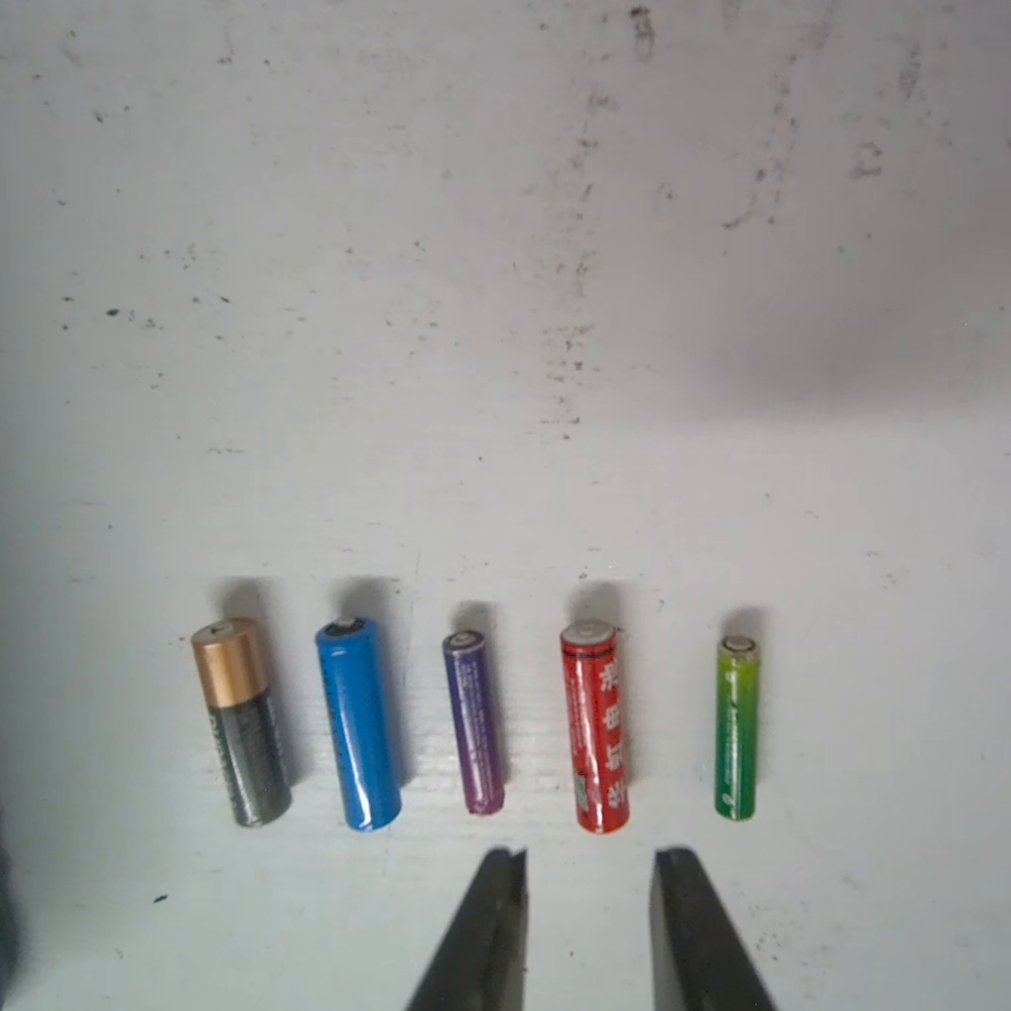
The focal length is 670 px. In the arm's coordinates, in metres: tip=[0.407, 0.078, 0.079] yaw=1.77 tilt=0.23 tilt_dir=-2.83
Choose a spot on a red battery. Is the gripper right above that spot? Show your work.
Red battery: pixel (587, 644)
Where the gripper would land: (581, 677)
Error right in the image ≈ 0.001 m
Error up in the image ≈ 0.007 m
Image right, in the arm's axes = (cos(yaw), sin(yaw)) = (cos(1.77), sin(1.77)) = (-0.198, 0.980)
Image up, in the arm's axes = (-sin(yaw), cos(yaw)) = (-0.980, -0.198)
Move = error right × image right + error up × image up = 0.001 × (-0.198, 0.980) + 0.007 × (-0.980, -0.198) = (-0.007, 0.000) m
Goal = tip + move = (0.407, 0.078) + (-0.007, 0.000) = (0.400, 0.078) m
Distance to move = √((-0.007)² + 0.000²) = 0.007 m
Lined up (within 0.02 m)? 0.007 < 0.02, so yes
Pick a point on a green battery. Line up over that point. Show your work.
Green battery: pixel (740, 661)
Where the gripper would land: (581, 677)
Error right in the image ≈ 0.037 m
Error up in the image ≈ 0.003 m
Image right, in the arm's axes = (cos(yaw), sin(yaw)) = (cos(1.77), sin(1.77)) = (-0.198, 0.980)
Image up, in the arm's axes = (-sin(yaw), cos(yaw)) = (-0.980, -0.198)
Move = error right × image right + error up × image up = 0.037 × (-0.198, 0.980) + 0.003 × (-0.980, -0.198) = (-0.010, 0.036) m
Goal = tip + move = (0.407, 0.078) + (-0.010, 0.036) = (0.397, 0.114) m
Distance to move = √((-0.010)² + 0.036²) = 0.037 m
Lined up before moving (within 0.02 m)? 0.037 ≥ 0.02, so no
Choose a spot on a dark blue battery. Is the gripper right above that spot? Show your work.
Dark blue battery: pixel (349, 640)
Where the gripper would land: (581, 677)
Error right in the image ≈ -0.054 m
Error up in the image ≈ 0.007 m
Image right, in the arm's axes = (cos(yaw), sin(yaw)) = (cos(1.77), sin(1.77)) = (-0.198, 0.980)
Image up, in the arm's axes = (-sin(yaw), cos(yaw)) = (-0.980, -0.198)
Move = error right × image right + error up × image up = -0.054 × (-0.198, 0.980) + 0.007 × (-0.980, -0.198) = (0.004, -0.054) m
Goal = tip + move = (0.407, 0.078) + (0.004, -0.054) = (0.411, 0.024) m
Distance to move = √(0.004² + (-0.054)²) = 0.054 m
Lined up (within 0.02 m)? 0.054 ≥ 0.02, so no
